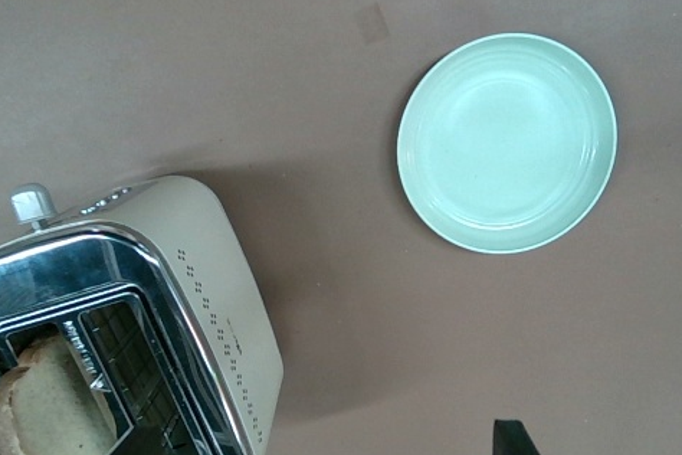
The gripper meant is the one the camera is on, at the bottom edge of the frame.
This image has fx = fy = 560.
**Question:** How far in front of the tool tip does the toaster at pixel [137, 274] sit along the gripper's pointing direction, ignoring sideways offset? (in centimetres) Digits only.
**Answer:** 19.3

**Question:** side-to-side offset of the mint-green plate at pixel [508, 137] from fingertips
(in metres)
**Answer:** 0.140 to the right

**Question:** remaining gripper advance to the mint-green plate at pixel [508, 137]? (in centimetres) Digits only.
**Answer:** 36.2

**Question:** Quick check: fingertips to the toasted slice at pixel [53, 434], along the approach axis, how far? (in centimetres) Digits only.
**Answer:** 19.0

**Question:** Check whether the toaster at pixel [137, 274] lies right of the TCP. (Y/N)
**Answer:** N

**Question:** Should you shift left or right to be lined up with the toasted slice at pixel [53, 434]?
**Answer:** left

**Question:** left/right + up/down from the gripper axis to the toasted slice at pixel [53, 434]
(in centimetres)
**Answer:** 19.5 to the left / 9.3 down

